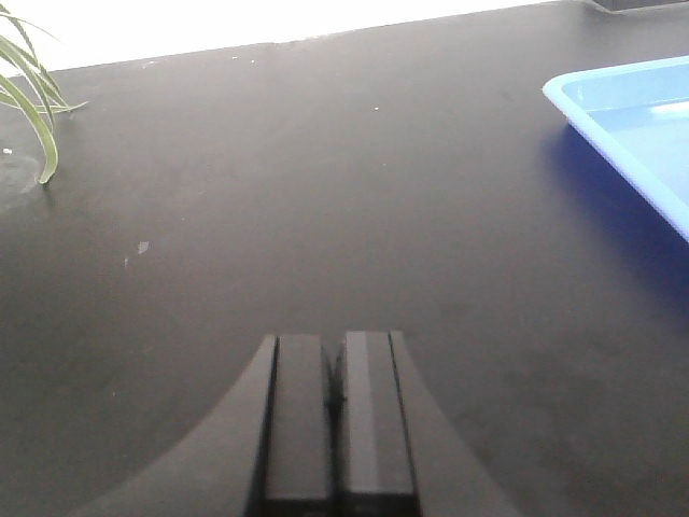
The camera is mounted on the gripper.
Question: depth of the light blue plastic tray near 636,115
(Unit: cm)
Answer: 44.5 centimetres

